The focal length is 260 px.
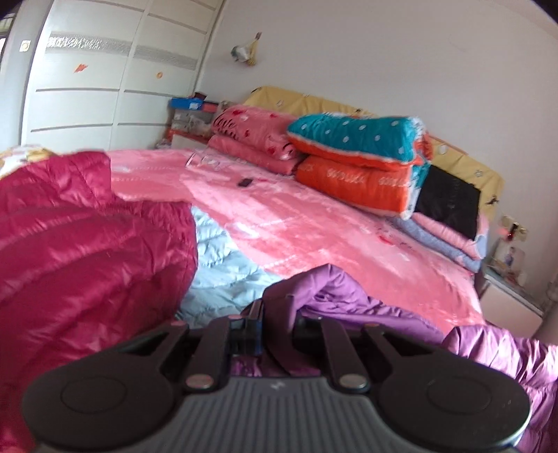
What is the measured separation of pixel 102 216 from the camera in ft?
0.81

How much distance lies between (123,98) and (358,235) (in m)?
2.03

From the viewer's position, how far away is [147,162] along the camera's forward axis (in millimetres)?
891

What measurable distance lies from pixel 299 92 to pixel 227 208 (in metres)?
1.39

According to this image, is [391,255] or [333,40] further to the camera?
[333,40]

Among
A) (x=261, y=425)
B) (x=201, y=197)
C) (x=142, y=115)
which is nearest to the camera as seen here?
(x=261, y=425)

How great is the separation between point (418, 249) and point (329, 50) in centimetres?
150.4

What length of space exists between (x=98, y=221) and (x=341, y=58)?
186.8 cm

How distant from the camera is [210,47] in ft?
6.28

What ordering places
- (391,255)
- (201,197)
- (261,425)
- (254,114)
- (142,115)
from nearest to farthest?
(261,425), (201,197), (391,255), (254,114), (142,115)

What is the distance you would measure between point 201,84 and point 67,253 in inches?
98.86

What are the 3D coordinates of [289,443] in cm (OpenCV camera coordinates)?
(0.3, 4.0, 4.1)

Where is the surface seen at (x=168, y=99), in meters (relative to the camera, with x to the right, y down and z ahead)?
(-0.972, -1.315, 1.935)

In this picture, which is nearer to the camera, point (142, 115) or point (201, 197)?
point (201, 197)

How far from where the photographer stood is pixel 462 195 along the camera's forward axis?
1.02m

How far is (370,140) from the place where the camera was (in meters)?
0.94

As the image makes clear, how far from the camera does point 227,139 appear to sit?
1.42 meters

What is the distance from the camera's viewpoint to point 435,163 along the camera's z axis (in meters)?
1.24

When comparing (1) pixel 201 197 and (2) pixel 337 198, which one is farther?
(2) pixel 337 198

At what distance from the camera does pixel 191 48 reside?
5.883 ft

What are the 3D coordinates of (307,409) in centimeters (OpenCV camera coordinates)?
(0.7, 3.8, 5.1)

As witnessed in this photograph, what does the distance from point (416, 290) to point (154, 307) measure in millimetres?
672

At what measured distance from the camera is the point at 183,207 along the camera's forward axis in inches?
13.95
